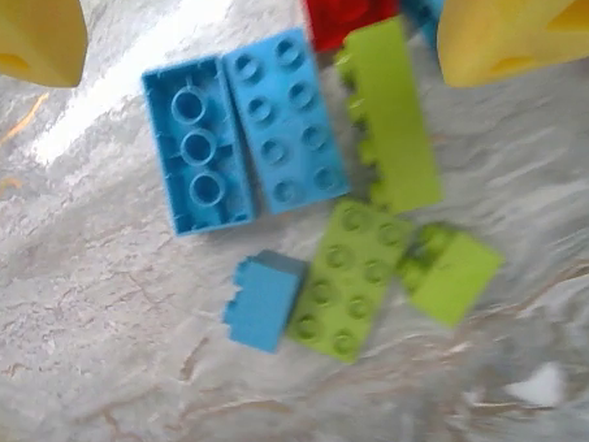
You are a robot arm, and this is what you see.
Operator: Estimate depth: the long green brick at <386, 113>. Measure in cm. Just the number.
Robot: 17.8
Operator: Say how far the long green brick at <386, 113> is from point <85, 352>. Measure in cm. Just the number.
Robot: 17.1
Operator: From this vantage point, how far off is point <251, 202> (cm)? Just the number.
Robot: 19.6
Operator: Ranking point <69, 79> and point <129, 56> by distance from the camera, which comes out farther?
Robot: point <129, 56>
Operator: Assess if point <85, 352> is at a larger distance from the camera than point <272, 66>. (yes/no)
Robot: yes
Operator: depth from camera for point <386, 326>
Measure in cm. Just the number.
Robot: 21.7
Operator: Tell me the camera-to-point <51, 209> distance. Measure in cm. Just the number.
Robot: 22.6
